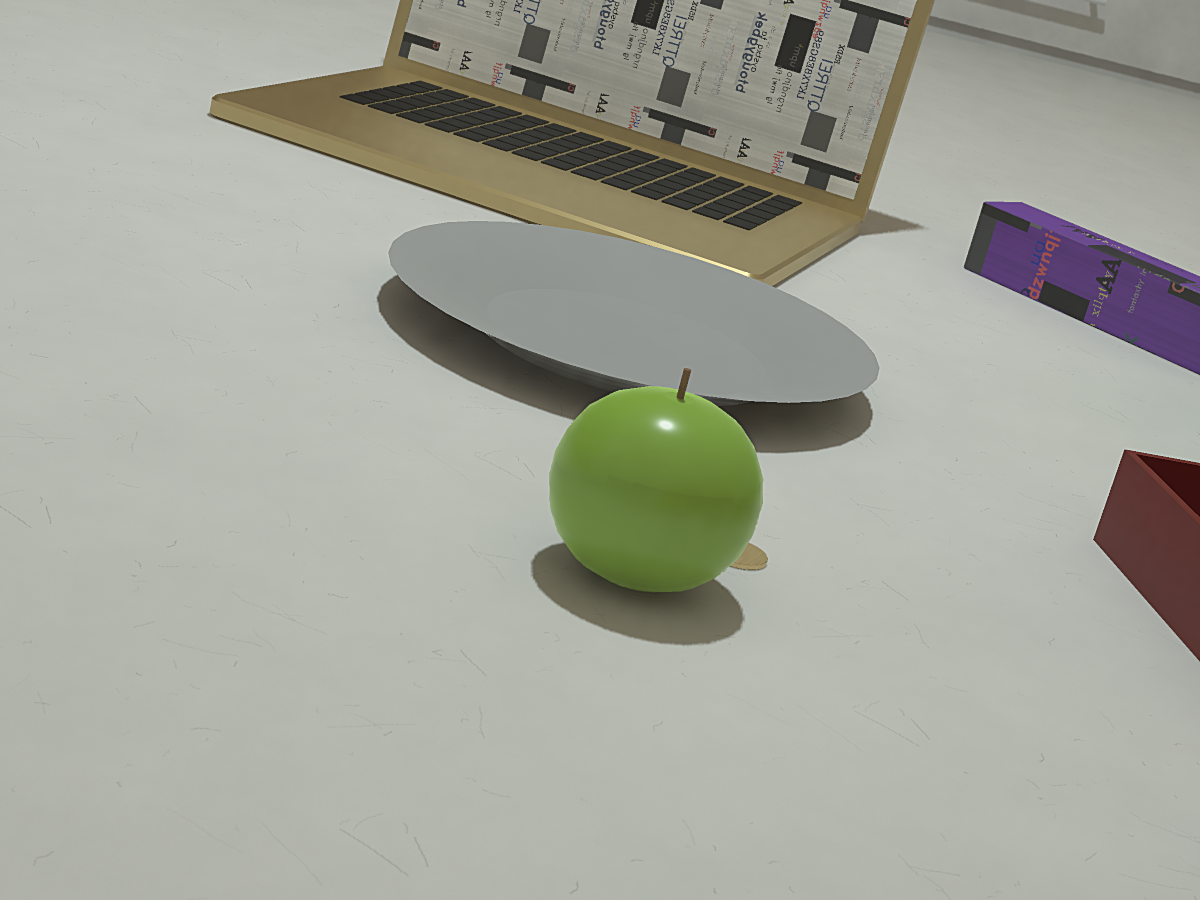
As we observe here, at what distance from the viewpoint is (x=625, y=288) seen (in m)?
1.017

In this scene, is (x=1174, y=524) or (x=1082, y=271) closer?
(x=1174, y=524)

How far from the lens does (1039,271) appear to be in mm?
1228

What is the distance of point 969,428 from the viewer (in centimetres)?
96.0

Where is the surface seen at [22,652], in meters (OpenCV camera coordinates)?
(-0.155, 0.054, 0.561)

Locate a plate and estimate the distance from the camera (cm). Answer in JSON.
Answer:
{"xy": [632, 313], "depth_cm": 99.0}

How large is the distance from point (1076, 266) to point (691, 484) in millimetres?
612

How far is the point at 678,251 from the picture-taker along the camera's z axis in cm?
109.2

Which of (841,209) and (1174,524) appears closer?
(1174,524)

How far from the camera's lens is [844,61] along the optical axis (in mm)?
1270

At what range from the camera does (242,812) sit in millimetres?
513

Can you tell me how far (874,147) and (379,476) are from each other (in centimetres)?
61.8

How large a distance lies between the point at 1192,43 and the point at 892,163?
3.082 ft

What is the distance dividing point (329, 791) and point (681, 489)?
0.578ft

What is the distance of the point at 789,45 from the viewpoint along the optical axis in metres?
1.279

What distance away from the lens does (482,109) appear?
4.292 feet

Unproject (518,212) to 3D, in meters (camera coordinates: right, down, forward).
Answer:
(-0.044, -0.127, 1.118)

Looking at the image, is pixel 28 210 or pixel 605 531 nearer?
pixel 605 531
